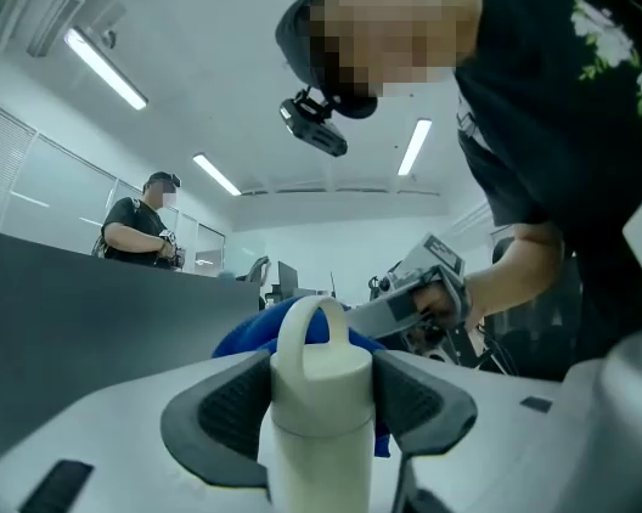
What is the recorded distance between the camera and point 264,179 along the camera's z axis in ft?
11.723

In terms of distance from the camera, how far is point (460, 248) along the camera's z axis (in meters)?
3.332

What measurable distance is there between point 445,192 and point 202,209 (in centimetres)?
498.2

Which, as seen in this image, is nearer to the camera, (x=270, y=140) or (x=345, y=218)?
(x=270, y=140)

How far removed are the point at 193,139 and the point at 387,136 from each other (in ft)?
10.219

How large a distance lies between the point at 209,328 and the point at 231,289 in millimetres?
108

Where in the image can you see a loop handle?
[313, 321]

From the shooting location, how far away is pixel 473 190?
269.8 centimetres

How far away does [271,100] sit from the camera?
1971mm

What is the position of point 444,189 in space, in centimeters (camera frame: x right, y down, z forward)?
(276.5, -154.4, 358.2)

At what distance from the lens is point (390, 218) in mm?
3745

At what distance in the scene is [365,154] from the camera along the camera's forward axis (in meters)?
3.001

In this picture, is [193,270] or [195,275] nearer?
[195,275]

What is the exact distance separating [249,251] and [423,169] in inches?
155.24

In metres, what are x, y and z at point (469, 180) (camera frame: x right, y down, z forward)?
(2.758, -1.444, 2.754)

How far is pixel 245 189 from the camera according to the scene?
156.11 inches

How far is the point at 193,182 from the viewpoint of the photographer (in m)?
2.701

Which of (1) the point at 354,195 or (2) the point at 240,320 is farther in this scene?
(1) the point at 354,195
